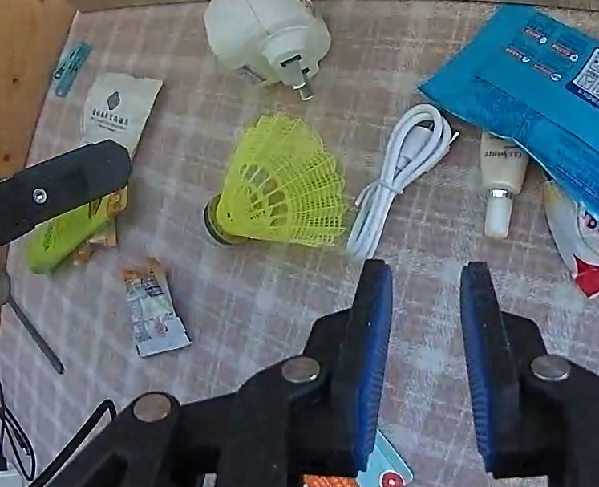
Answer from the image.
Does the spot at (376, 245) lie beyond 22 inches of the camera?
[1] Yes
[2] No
[2] No
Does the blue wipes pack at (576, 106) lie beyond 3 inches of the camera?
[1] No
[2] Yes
[2] Yes
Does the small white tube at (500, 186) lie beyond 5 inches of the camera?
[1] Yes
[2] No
[1] Yes
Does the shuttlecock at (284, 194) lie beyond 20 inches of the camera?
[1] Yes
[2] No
[2] No
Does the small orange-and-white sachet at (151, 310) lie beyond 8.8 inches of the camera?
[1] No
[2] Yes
[2] Yes
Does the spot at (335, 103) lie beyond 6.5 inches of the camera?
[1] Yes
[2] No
[1] Yes
